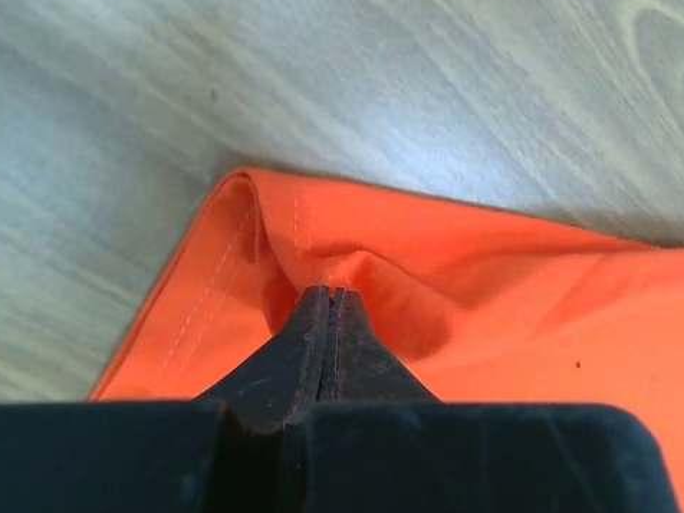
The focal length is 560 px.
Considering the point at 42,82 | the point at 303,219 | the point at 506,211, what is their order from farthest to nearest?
the point at 506,211
the point at 303,219
the point at 42,82

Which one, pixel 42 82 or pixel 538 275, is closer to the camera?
pixel 42 82

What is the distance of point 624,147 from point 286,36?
0.129 meters

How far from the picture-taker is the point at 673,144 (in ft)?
0.678

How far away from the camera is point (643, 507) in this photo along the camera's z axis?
31 millimetres

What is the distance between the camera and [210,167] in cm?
16.5

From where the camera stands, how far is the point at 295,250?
171 millimetres

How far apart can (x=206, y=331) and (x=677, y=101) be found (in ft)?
0.610

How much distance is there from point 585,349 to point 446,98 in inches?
4.86

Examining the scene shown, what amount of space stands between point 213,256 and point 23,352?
0.063 meters

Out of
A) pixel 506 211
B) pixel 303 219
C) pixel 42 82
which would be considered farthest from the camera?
pixel 506 211

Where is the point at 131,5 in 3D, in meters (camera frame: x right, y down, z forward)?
(-0.055, -0.066, 0.145)

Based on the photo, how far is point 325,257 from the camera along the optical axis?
179 millimetres

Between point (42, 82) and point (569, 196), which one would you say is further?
point (569, 196)

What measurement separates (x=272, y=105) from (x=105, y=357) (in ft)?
0.305

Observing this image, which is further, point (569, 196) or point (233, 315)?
point (569, 196)

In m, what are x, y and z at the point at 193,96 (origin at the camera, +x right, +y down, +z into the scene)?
(-0.042, -0.045, 0.157)

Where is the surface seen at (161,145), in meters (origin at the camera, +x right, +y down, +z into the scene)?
(-0.051, -0.031, 0.159)

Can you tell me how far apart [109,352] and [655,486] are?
0.171 m

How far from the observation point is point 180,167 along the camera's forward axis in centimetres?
16.2

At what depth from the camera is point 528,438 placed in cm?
3.3

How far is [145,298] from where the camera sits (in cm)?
17.4

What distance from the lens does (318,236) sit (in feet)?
0.581
